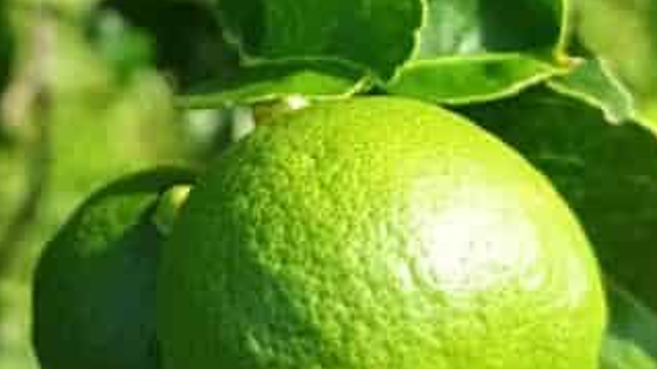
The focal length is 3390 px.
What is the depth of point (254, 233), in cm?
35.7
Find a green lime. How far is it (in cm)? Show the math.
Position in the image: (373, 314)
Edges: (163, 334), (602, 289)
Span in pixels = √((602 - 163)² + (334 - 289)²) = 441 px
True span ≈ 4.7 cm
Depth = focal length × true span / span in pixels = 3390 × 4.7 / 441 = 36.1 cm
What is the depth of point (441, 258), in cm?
35.6
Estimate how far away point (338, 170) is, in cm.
35.8
